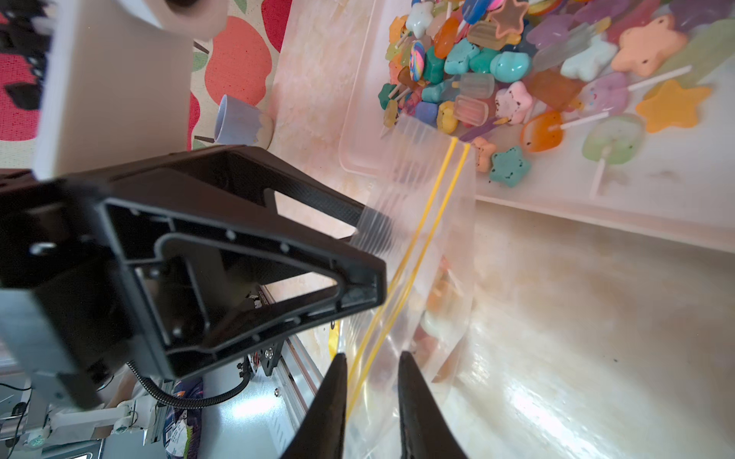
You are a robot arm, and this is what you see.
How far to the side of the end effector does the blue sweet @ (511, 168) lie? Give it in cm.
right: 8.6
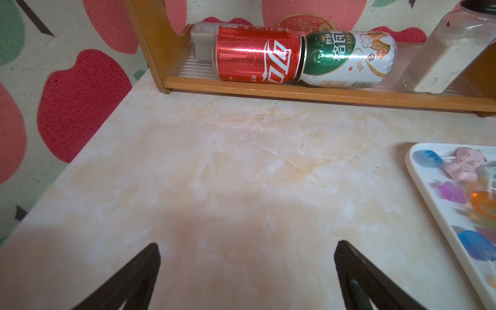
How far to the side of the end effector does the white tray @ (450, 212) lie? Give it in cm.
right: 19.7
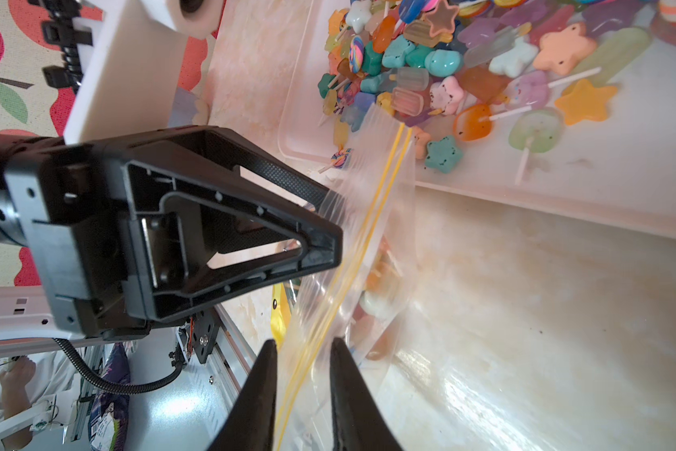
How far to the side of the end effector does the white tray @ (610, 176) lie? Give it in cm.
right: 15.0
